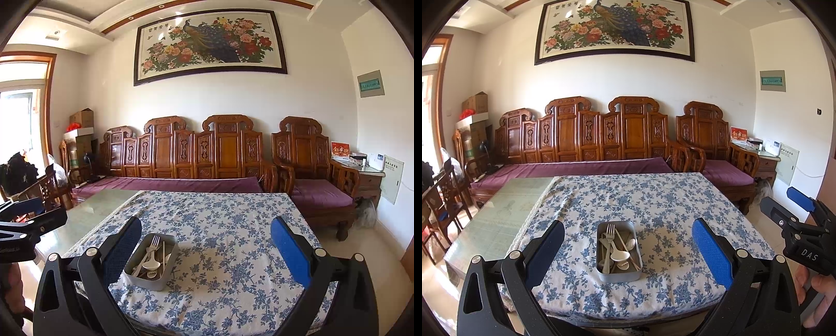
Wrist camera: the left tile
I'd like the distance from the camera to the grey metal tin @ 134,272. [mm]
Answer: 377
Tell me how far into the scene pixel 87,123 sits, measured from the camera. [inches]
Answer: 69.7
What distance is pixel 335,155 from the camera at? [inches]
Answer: 52.6
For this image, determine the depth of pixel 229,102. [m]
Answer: 1.541
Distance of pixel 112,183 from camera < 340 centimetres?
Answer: yes
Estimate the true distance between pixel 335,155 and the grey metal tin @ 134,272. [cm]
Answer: 198.8
